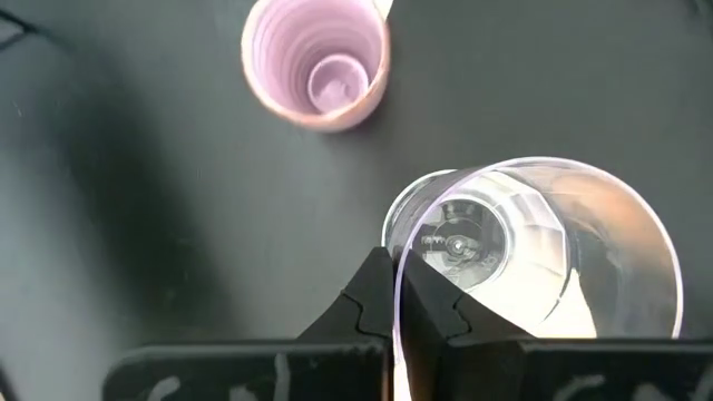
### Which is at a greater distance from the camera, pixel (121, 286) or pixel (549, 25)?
pixel (121, 286)

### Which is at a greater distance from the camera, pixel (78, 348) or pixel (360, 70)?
pixel (78, 348)

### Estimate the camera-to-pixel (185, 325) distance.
33.5 centimeters

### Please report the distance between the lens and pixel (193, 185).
32.6 centimeters

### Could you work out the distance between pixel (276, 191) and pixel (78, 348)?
25.6 centimeters

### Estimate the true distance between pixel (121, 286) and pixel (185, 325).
7.3 centimeters

